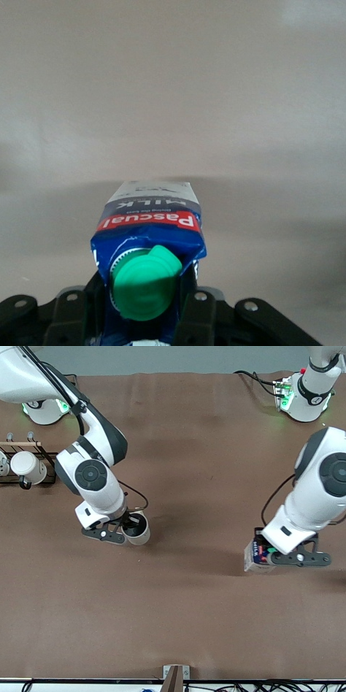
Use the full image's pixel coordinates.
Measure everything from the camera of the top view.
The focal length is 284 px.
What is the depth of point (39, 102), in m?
0.396
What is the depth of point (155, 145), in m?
0.404
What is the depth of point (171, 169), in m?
0.407
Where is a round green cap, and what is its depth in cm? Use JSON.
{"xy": [145, 283], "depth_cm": 12.9}
